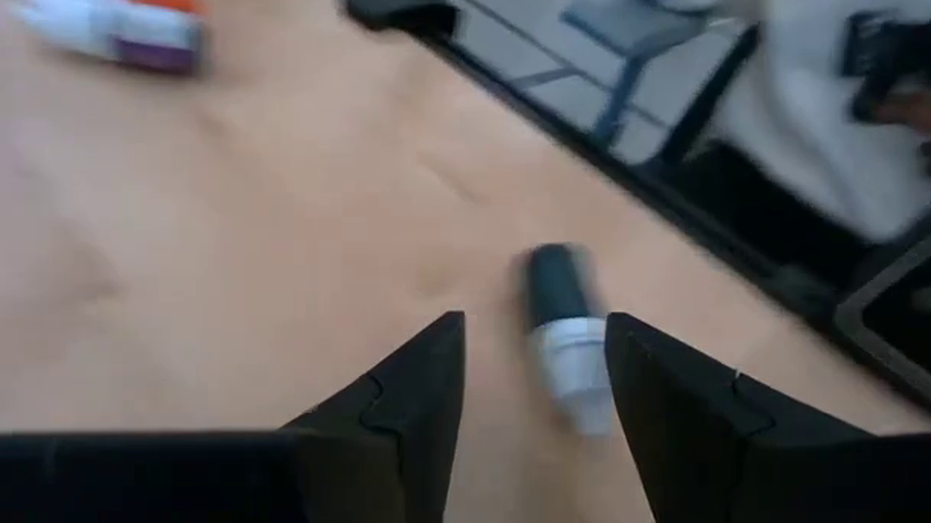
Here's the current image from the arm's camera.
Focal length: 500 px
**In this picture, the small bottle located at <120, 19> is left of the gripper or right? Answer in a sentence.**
To bring the tool in line with the small bottle located at <120, 19>, nudge it left.

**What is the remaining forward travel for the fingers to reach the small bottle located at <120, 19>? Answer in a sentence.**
The gripper's remaining advance to be level with the small bottle located at <120, 19> is 72 mm.

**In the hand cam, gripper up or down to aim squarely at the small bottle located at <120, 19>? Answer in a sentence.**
For the fingers to point right at the small bottle located at <120, 19>, the wrist-cam view says move up.

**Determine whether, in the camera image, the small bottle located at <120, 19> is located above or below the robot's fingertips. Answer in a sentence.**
The small bottle located at <120, 19> appears above the robot's fingertips in the camera image.

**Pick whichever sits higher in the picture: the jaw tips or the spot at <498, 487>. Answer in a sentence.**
In the picture, the jaw tips appear higher than the spot at <498, 487>.

